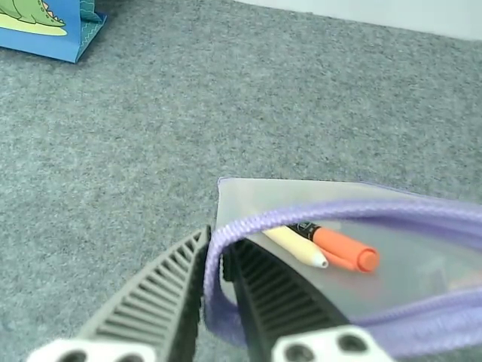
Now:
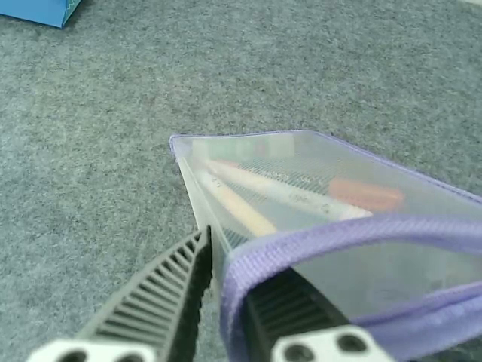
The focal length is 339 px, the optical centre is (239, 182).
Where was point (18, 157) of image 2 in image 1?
[31, 181]
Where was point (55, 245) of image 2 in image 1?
[64, 264]
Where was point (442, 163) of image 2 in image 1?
[431, 186]
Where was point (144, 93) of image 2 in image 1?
[150, 121]
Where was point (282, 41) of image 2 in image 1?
[278, 74]
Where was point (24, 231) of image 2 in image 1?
[35, 251]
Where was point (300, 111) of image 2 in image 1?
[296, 137]
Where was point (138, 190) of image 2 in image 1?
[144, 212]
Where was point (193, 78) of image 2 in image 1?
[196, 108]
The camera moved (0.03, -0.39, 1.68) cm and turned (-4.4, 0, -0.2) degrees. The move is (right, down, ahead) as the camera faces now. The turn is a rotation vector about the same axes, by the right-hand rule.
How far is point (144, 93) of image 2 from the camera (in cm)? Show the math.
Same point in image 1: (150, 121)
Lens distortion: small
With the camera's turn undone = (150, 121) rotated by (4.4, 0, 0.2) degrees = (149, 93)
Parallax in x = 149 - 144 = 5 px, too small to triangulate
Depth by eye ≈ 31.4 cm
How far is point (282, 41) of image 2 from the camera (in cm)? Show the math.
Same point in image 1: (278, 74)
Lens distortion: small
With the camera's turn undone = (278, 74) rotated by (4.4, 0, 0.2) degrees = (280, 45)
Parallax in y = 45 - 41 = 4 px, too small to triangulate
Depth by eye ≈ 35.0 cm
